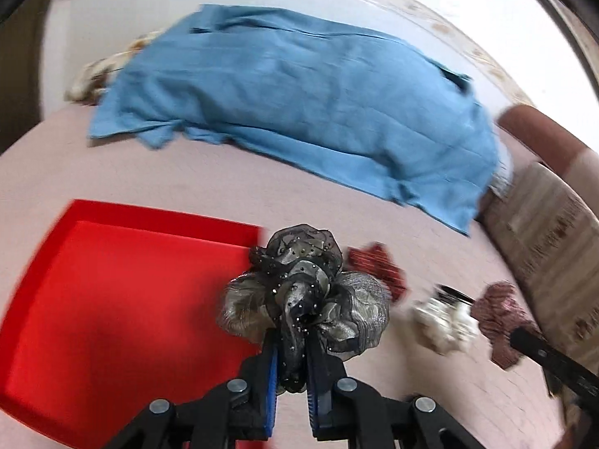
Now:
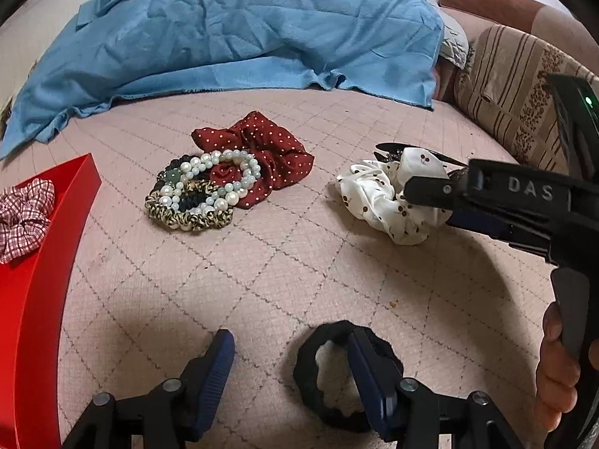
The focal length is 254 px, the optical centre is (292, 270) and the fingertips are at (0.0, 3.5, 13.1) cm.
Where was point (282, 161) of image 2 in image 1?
[394, 292]
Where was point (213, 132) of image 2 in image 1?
[363, 258]
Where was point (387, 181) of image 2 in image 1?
[450, 321]
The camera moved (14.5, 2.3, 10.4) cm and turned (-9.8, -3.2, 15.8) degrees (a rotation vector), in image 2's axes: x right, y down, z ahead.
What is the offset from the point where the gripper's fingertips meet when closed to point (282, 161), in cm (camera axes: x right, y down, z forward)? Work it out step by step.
Same point in image 1: (394, 292)
Lens distortion: too large to triangulate
Depth by eye ~ 18.0 cm
Right of the camera ~ -0.7 cm
Down from the camera ~ -8.3 cm
From the fingertips = (right, down, depth) - fingertips = (-0.7, -8.3, 18.0) - (0.0, 3.5, 13.1) = (-0.7, -11.8, 4.9) cm
Is that point where the fingertips would close? no
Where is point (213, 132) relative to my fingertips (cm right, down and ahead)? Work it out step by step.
Same point in image 1: (363, 258)
Lens distortion: too large to triangulate
Depth by eye ~ 17.0 cm
Right of the camera ~ -6.2 cm
Down from the camera ~ -10.8 cm
From the fingertips = (right, down, depth) - fingertips = (-6.2, -10.8, 17.0) - (0.0, 3.5, 13.1) = (-6.2, -14.3, 3.9) cm
Is that point where the fingertips would close? no
